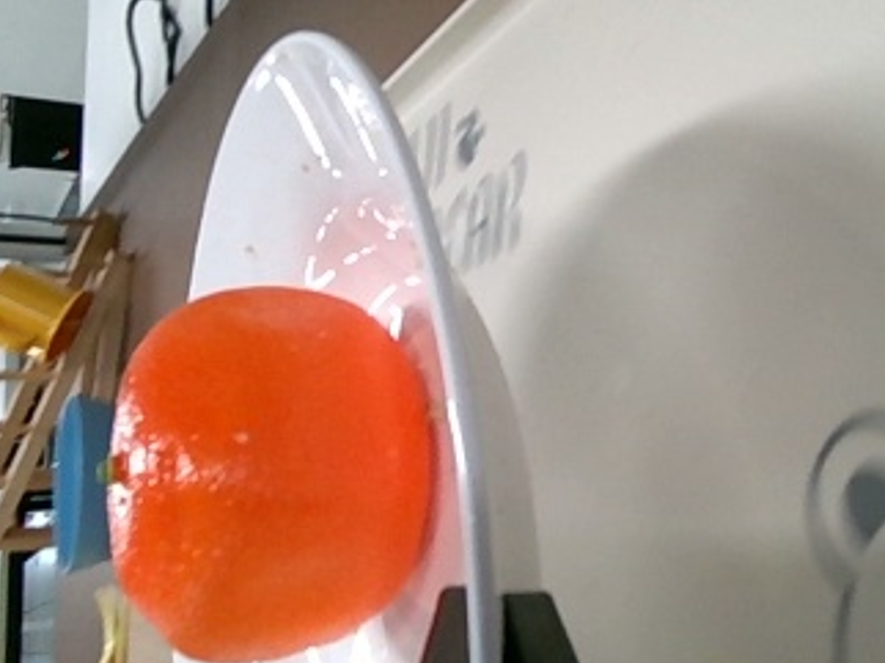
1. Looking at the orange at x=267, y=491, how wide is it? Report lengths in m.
Roughly 0.059 m
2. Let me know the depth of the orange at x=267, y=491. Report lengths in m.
Roughly 0.192 m
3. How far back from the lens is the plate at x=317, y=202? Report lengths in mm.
Roughly 246 mm
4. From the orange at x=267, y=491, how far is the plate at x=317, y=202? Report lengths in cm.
Roughly 7.7 cm
